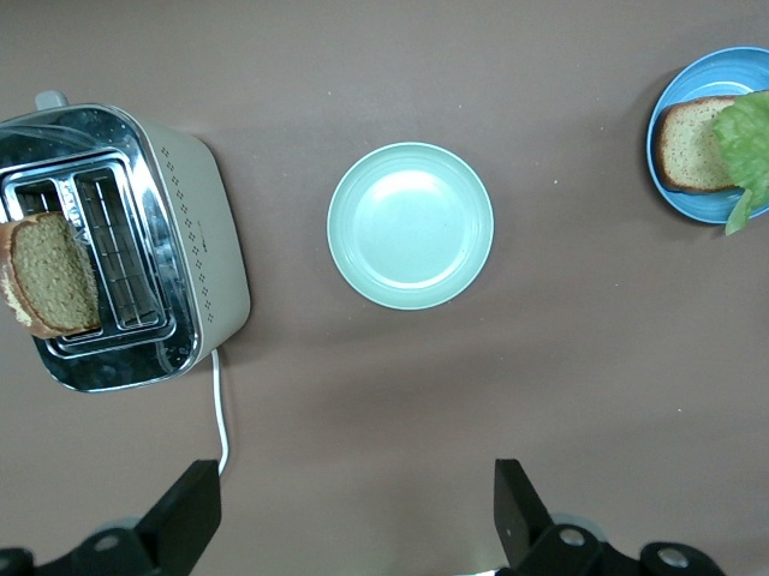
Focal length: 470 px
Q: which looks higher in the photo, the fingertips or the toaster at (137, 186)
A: The toaster at (137, 186)
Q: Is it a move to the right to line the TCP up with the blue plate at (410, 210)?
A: Yes
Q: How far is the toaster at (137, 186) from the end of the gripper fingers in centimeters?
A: 34.3 centimetres
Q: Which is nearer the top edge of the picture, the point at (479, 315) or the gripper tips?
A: The point at (479, 315)
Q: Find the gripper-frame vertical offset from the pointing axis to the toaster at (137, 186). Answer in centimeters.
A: Up 13.2 centimetres
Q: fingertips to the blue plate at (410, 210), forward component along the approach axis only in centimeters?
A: 41.8 centimetres
